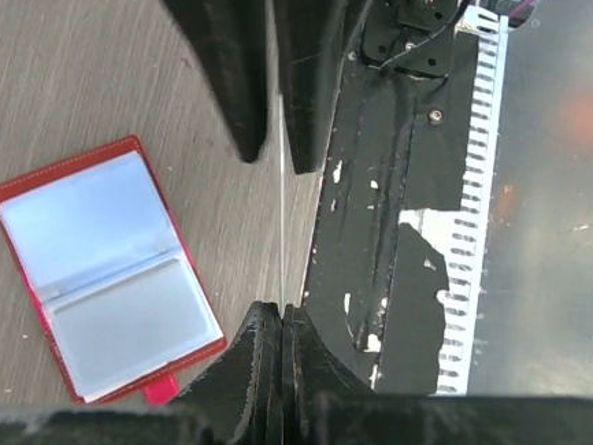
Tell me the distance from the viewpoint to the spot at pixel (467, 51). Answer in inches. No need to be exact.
17 in.
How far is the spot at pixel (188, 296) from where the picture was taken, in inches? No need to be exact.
14 in.
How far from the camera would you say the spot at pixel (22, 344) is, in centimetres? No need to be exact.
34 cm.
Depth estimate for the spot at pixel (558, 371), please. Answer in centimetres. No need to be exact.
39 cm.
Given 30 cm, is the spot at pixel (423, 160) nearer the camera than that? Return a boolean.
False
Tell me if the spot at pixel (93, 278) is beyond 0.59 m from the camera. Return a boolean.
False
